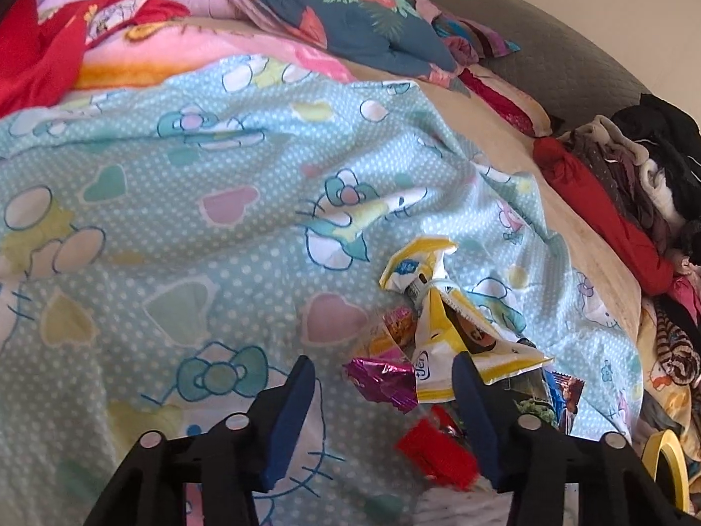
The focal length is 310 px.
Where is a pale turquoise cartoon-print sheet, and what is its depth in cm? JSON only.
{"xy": [178, 238], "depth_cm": 13.8}
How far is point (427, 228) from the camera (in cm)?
21.3
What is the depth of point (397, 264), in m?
0.19
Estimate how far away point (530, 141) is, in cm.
85.8
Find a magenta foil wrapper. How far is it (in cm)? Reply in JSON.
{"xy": [381, 381], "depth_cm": 11.6}
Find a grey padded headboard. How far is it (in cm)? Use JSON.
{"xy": [575, 80], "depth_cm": 93.0}
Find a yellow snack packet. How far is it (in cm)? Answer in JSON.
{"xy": [453, 326], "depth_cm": 15.3}
